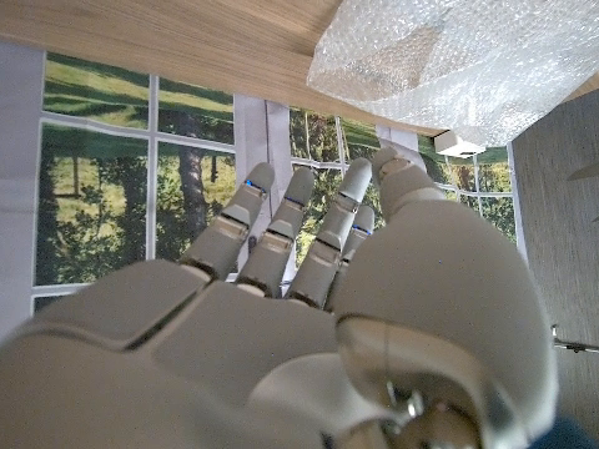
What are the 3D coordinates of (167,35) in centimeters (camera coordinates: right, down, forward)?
(-16.0, -21.8, 38.4)

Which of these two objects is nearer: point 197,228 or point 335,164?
point 197,228

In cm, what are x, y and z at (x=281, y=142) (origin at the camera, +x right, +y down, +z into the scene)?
(-2.9, -14.0, 53.2)

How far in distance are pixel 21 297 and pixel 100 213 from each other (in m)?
0.115

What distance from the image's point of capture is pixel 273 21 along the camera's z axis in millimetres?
361

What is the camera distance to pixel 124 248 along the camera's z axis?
0.416 meters

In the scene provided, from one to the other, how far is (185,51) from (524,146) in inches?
78.49

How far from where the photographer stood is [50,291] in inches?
14.95

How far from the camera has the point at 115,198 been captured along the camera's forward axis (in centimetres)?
42.1

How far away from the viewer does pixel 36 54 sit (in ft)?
1.336

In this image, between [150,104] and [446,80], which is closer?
[446,80]

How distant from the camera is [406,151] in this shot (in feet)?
2.251

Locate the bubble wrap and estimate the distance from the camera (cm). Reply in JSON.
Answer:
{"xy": [472, 62], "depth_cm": 37.7}

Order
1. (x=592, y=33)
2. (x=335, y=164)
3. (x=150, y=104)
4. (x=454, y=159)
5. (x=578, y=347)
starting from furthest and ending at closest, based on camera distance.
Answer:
(x=578, y=347) → (x=454, y=159) → (x=335, y=164) → (x=150, y=104) → (x=592, y=33)

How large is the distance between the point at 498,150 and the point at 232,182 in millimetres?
851

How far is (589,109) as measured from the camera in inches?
51.37

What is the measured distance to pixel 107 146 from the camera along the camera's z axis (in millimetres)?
424

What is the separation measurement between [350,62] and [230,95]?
0.235 m
